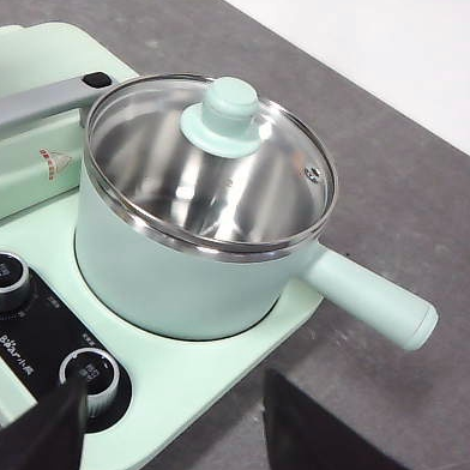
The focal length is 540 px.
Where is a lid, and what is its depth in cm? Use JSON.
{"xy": [214, 172], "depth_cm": 32.4}
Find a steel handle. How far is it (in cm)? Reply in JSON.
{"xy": [2, 118], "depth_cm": 33.4}
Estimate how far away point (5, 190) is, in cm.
35.8
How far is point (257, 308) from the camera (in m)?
0.341
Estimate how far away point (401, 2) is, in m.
0.664
